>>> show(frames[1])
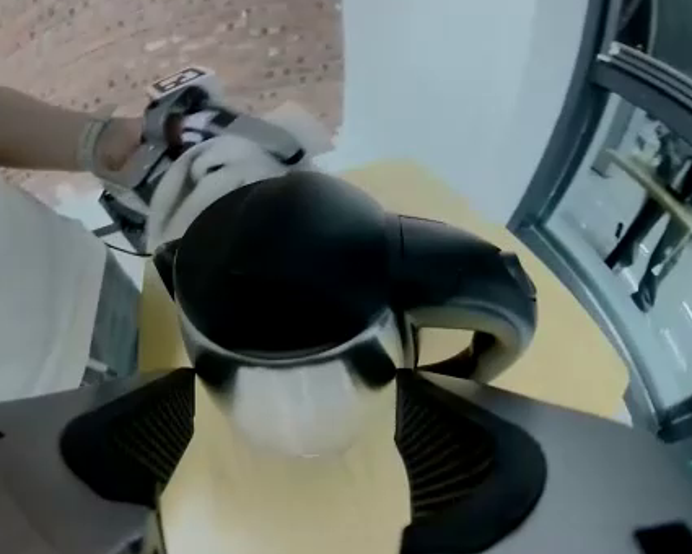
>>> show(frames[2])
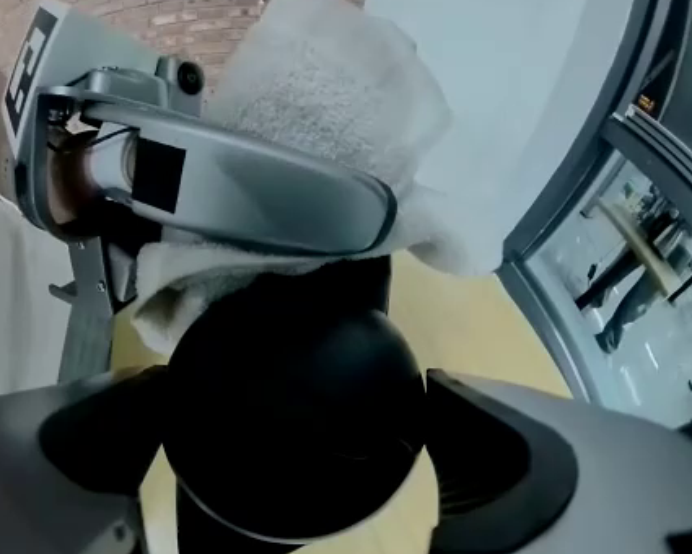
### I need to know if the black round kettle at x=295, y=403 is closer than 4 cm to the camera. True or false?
False

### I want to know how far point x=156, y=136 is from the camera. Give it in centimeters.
5.6

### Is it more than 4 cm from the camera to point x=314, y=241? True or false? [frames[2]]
True

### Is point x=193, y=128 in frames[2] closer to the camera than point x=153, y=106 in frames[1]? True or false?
True

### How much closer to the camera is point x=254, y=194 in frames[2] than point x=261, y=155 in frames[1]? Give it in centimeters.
8.2

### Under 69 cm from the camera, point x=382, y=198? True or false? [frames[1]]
True

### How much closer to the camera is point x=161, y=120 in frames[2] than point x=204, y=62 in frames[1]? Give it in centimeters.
84.3

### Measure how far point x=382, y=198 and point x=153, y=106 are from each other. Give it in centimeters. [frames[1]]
39.1

